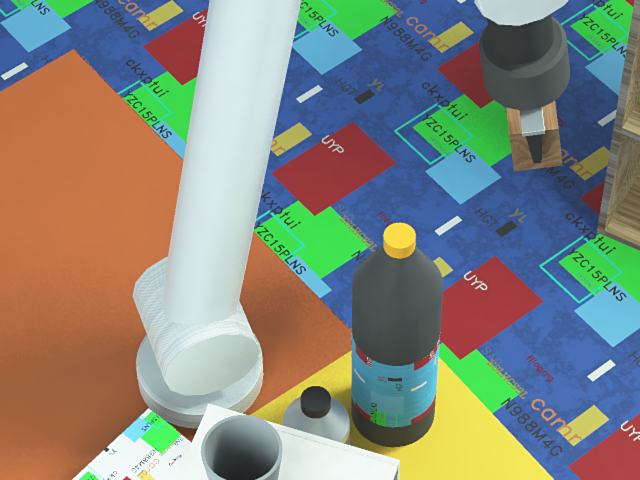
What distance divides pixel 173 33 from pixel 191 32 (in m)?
0.032

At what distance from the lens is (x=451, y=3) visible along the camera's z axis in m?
3.804

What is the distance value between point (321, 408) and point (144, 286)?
0.237 meters

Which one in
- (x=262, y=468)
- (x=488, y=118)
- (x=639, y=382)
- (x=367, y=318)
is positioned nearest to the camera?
(x=262, y=468)

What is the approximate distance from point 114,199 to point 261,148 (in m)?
0.504

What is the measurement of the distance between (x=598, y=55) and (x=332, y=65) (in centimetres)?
46.5

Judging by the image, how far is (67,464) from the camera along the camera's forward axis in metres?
2.214

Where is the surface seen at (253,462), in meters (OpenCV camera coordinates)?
(-0.058, 0.193, 1.856)

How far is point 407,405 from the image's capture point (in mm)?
2160

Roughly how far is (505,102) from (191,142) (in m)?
0.309

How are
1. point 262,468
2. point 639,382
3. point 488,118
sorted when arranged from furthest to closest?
1. point 488,118
2. point 639,382
3. point 262,468

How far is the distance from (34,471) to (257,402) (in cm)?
24.4

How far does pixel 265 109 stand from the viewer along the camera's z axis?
190.4 centimetres

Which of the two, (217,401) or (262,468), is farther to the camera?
(217,401)

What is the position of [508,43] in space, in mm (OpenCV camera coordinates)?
(175, -182, 1982)

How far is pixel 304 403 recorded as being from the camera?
2.091 meters

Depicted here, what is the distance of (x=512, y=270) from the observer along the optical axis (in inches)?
136.11

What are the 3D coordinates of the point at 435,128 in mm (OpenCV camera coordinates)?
(196, -190, 3634)

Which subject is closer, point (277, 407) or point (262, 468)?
point (262, 468)

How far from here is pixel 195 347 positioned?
2.127m

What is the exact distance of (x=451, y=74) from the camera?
370.6cm

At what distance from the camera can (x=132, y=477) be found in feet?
6.989
